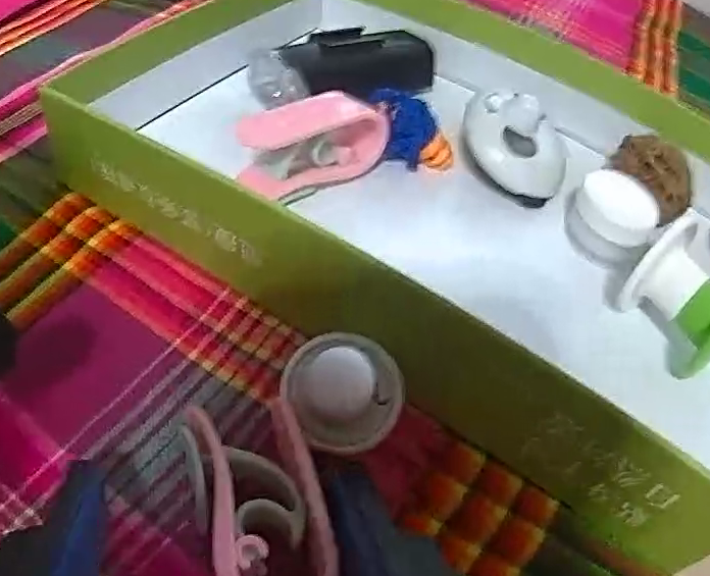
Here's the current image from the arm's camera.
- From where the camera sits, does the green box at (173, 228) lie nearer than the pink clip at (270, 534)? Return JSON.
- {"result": false}
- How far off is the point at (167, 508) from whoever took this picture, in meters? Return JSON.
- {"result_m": 0.118}
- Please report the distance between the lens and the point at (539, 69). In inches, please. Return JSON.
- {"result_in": 8.7}
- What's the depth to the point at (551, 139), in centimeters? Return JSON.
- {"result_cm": 19.4}
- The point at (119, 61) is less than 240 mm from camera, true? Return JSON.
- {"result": true}
